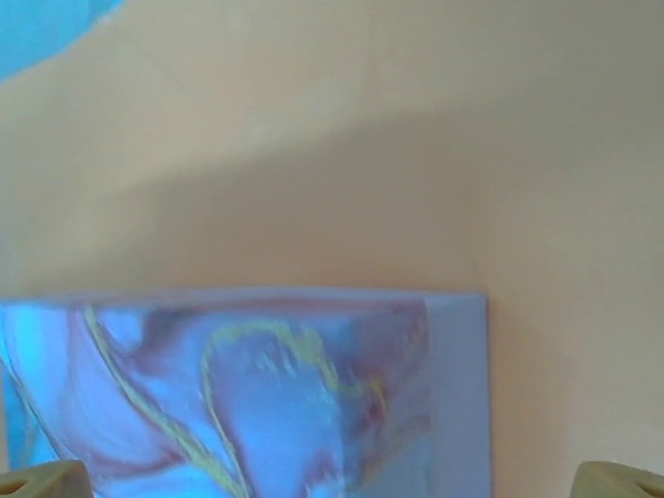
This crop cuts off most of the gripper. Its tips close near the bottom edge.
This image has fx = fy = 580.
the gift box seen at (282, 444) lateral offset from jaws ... left by 1.0cm
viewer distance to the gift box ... 11.7cm
